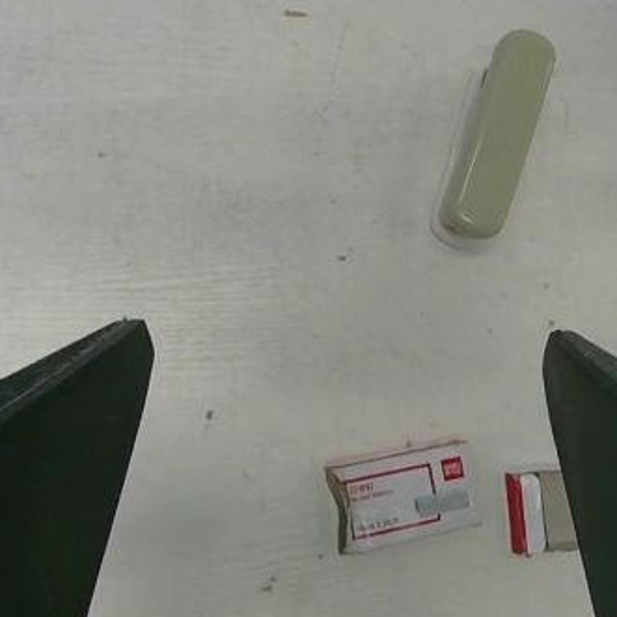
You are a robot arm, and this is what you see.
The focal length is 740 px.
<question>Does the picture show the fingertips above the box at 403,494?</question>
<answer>Yes.</answer>
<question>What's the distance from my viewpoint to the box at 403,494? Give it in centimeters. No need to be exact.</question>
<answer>The box at 403,494 has a depth from the camera of 34cm.</answer>
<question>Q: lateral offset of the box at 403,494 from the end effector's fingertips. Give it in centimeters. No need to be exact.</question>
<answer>The lateral offset of the box at 403,494 from the gripper fingertips is 2cm to the right.</answer>
